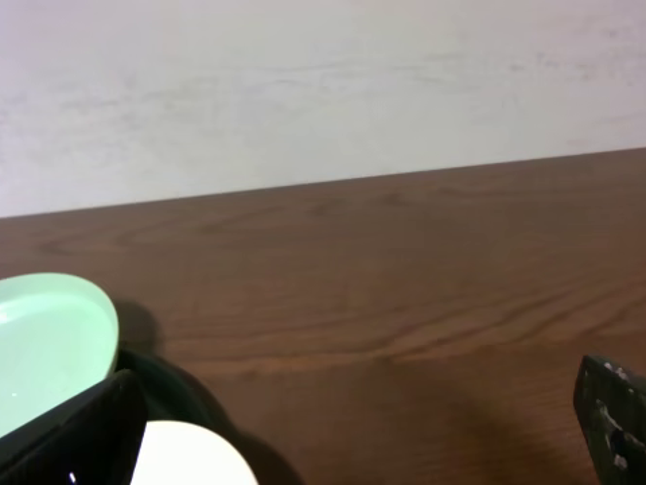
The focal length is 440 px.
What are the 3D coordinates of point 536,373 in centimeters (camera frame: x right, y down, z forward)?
(14.8, 9.1, 29.4)

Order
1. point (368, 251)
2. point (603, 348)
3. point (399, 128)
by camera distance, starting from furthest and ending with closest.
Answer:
point (399, 128) > point (368, 251) > point (603, 348)

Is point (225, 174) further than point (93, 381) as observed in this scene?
Yes

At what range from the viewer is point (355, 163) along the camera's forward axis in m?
0.599

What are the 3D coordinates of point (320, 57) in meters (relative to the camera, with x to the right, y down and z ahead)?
(-0.002, -0.224, 0.527)

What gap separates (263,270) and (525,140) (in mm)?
407

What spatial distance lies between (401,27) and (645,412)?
0.527 meters

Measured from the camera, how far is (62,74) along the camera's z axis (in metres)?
0.527

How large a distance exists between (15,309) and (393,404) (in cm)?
30.8

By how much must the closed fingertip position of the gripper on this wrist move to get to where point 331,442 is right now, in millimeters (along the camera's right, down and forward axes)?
(1, 90, 176)

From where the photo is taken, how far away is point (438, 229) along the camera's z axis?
476 mm

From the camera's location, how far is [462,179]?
0.575 m

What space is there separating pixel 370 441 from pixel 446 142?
17.09 inches

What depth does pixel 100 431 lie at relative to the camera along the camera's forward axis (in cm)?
8.3

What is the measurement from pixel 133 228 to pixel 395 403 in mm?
411

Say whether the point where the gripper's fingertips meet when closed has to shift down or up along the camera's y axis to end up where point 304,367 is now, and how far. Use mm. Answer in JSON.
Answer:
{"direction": "down", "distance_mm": 59}

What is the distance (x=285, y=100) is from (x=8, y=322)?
371mm

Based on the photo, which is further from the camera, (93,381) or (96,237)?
(96,237)

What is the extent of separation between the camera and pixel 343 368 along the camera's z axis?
32.2cm

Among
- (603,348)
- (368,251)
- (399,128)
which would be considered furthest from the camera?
(399,128)

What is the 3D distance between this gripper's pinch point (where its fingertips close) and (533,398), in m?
0.236

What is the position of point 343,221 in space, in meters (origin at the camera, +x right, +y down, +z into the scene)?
(0.025, -0.025, 0.515)

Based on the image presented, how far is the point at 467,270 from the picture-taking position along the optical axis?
1.333ft

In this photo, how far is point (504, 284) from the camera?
1.247 feet

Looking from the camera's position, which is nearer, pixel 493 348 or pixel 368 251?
pixel 493 348

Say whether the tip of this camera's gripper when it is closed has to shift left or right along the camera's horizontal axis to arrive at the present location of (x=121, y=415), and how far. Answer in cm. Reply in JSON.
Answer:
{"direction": "left", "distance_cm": 4.6}

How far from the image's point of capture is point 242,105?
554mm
